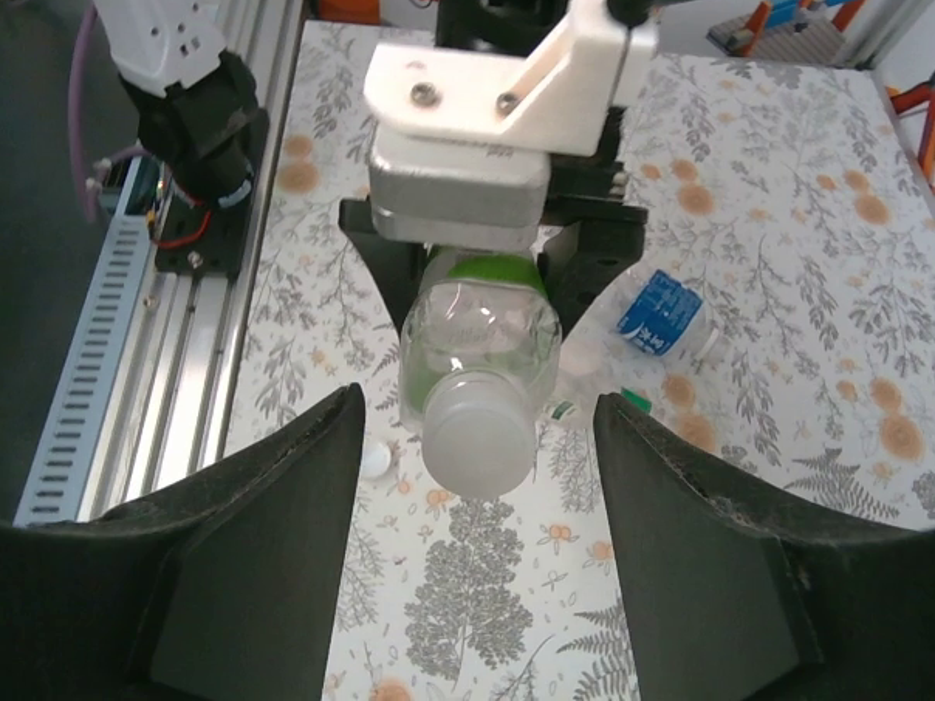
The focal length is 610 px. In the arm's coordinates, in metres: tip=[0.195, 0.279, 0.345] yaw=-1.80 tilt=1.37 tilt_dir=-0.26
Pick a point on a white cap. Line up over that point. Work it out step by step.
White cap: at (480, 441)
Spot straight below the gripper: (467, 437)
Gap right in the image: about 0.004 m
Gap up in the image: about -0.001 m
Image right, in the arm's axes = (cos(yaw), sin(yaw)) = (cos(-1.80), sin(-1.80)) = (-0.227, -0.974)
Image up, in the arm's axes = (-sin(yaw), cos(yaw)) = (0.974, -0.227)
Move = gap right * image right + gap up * image up = 0.004 * (-0.227, -0.974) + (-0.001) * (0.974, -0.227) = (-0.002, -0.004) m
Goal = tip + move = (0.195, 0.279) + (-0.002, -0.004) = (0.193, 0.275) m
Distance to move = sqrt((-0.002)^2 + (-0.004)^2) = 0.004 m
Already lined up (within 0.02 m)? 0.004 < 0.02, so yes
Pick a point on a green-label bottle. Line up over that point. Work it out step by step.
Green-label bottle: at (480, 321)
Spot straight below the gripper: (467, 437)
Gap right in the image: about 0.006 m
Gap up in the image: about 0.046 m
Image right, in the arm's axes = (cos(yaw), sin(yaw)) = (cos(-1.80), sin(-1.80)) = (-0.227, -0.974)
Image up, in the arm's axes = (-sin(yaw), cos(yaw)) = (0.974, -0.227)
Move = gap right * image right + gap up * image up = 0.006 * (-0.227, -0.974) + 0.046 * (0.974, -0.227) = (0.043, -0.016) m
Goal = tip + move = (0.195, 0.279) + (0.043, -0.016) = (0.238, 0.263) m
Distance to move = sqrt(0.043^2 + (-0.016)^2) = 0.046 m
Already lined up (within 0.02 m)? 0.046 >= 0.02, so no
